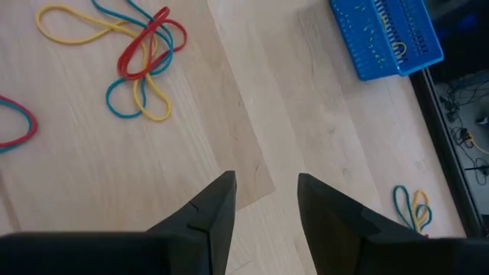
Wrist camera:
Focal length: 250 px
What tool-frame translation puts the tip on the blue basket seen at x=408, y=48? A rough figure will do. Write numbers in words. Nine inches to the right, two inches up, eleven inches forward.
